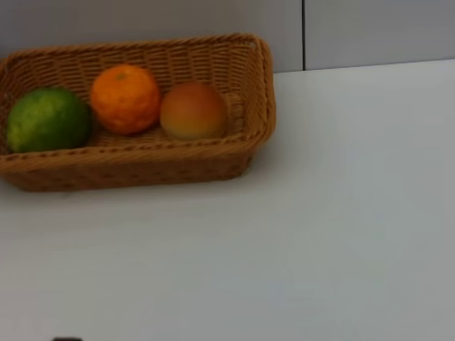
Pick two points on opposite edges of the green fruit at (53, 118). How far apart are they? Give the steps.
Actual span ≈ 8.1 cm
Opposite edges: (8, 122), (92, 115)
Span in pixels = √((92 − 8)² + (122 − 115)²) = 84 px
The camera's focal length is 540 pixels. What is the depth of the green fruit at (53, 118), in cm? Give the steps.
Depth = focal length × actual span ÷ span in pixels = 540 × 8.1 ÷ 84 = 52.1 cm
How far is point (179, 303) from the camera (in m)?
0.457
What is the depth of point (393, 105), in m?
0.622
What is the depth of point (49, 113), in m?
0.534
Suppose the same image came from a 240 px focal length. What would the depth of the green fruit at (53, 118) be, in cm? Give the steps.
Depth = focal length × actual span ÷ span in pixels = 240 × 8.1 ÷ 84 = 23.1 cm
